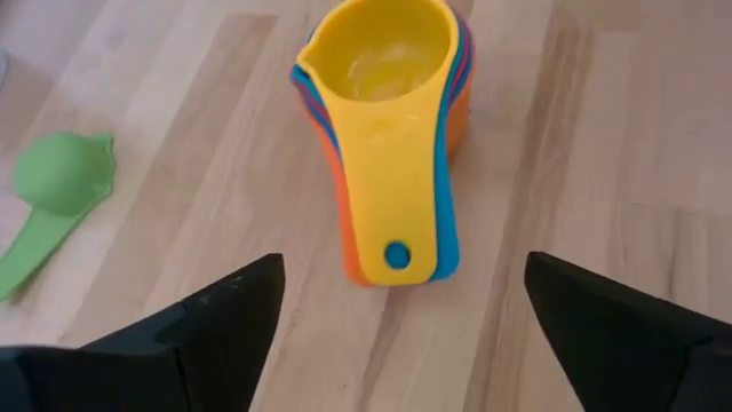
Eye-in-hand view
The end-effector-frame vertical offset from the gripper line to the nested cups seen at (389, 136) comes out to three centimetres up.
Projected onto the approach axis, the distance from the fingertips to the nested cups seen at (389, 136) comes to five centimetres.
